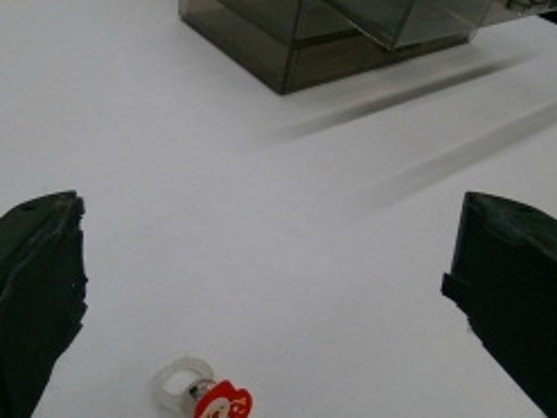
**Question:** Which sits further from the lens, the spot at (x=280, y=39) or the spot at (x=188, y=179)?
**Answer:** spot at (x=280, y=39)

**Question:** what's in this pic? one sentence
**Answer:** Two dark, rough-edged gripper fingers are open over a white surface, with a smoky see-through box at the top and a small clear loop with a red printed piece at the bottom.

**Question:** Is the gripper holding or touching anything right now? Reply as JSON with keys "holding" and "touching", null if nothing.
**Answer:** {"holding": null, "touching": null}

**Question:** What distance separates the spot at (x=86, y=77) from the camera (centimeters)? No need to be exact. Number only.
**Answer:** 31

**Question:** The drawer box at (x=366, y=7) or the spot at (x=145, y=21): which one is farther away from the camera?
**Answer:** spot at (x=145, y=21)

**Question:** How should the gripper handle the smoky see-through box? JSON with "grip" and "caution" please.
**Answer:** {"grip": "light, even pressure on the flat outer walls", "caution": "looks like rigid plastic that could scratch or crack, and the upper part juts out, so keep it level and don't knock it"}

**Question:** Which is farther out, the spot at (x=136, y=416) or the spot at (x=490, y=213)?
**Answer:** spot at (x=136, y=416)

